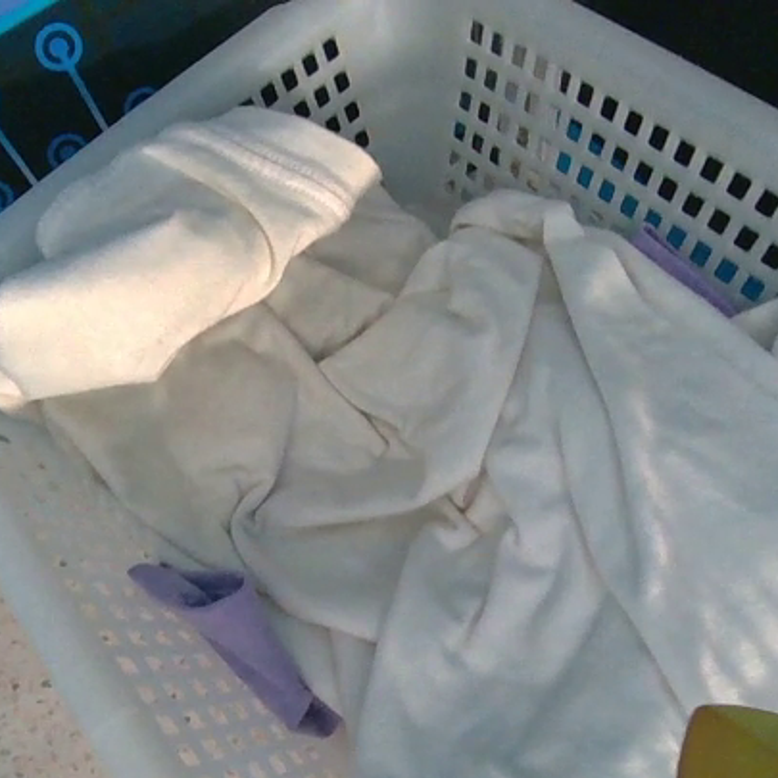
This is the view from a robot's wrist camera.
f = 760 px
**Question:** To set a sponge in the same half of the image as the part of the crumpled white t-shirt at (594, 521), should the robot put it in the right or left half?
[1] right [2] left
**Answer:** 1

**Question:** If the image were rotated a full 360 degrees, which side would the pale purple t-shirt at (239, 623) be on, left or right?
[1] right [2] left
**Answer:** 2

